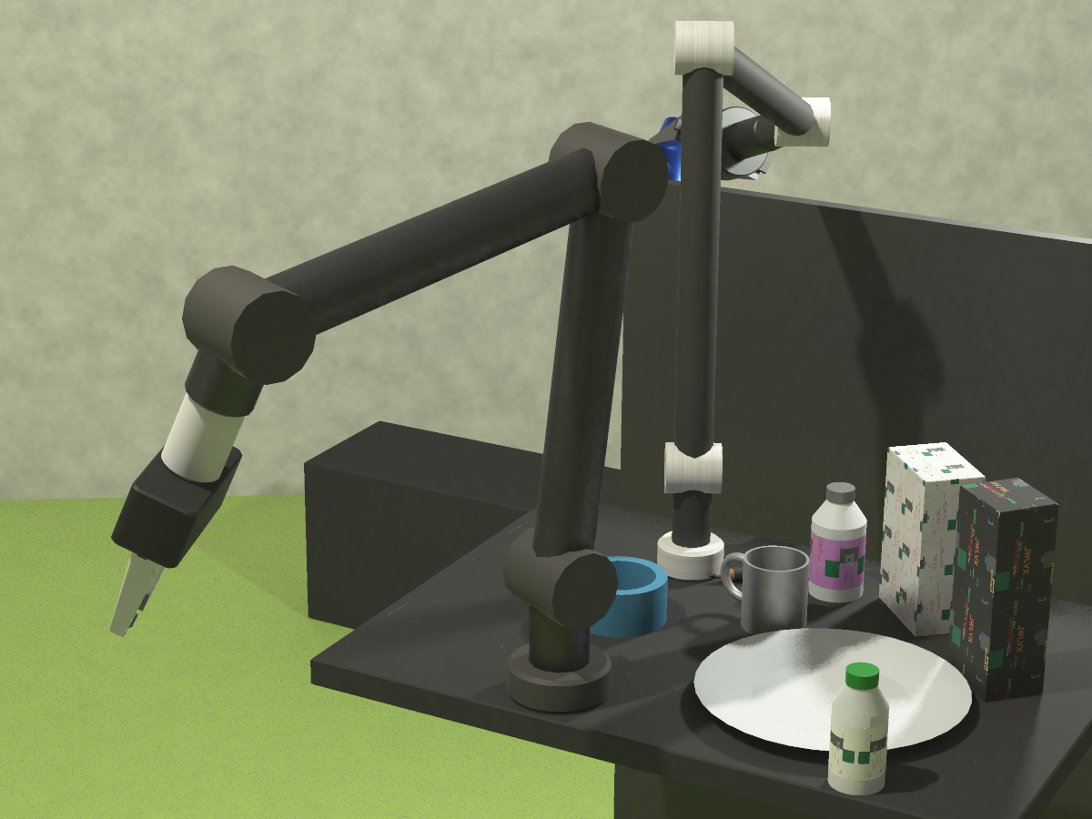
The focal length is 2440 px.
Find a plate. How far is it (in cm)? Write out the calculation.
Pixel: (810, 672)
Opposite edges: (696, 692), (967, 685)
Size in pixels = √((967 − 696)² + (692 − 685)²) = 271 px
Actual size ≈ 26.6 cm
Depth = focal length × actual size / size in pixels = 2440 × 26.6 / 271 = 239.5 cm
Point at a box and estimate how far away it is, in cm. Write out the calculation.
Pixel: (922, 533)
Opposite edges: (926, 635), (937, 443)
Size in pixels = √((937 − 926)² + (635 − 443)²) = 192 px
Actual size ≈ 20.0 cm
Depth = focal length × actual size / size in pixels = 2440 × 20.0 / 192 = 254.2 cm
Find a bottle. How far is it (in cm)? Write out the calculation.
Pixel: (837, 547)
Opposite edges: (835, 602), (841, 482)
Size in pixels = √((841 − 835)² + (602 − 482)²) = 120 px
Actual size ≈ 12.9 cm
Depth = focal length × actual size / size in pixels = 2440 × 12.9 / 120 = 262.3 cm
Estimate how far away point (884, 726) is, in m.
2.188
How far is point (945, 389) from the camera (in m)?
2.815
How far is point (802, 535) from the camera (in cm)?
296.5
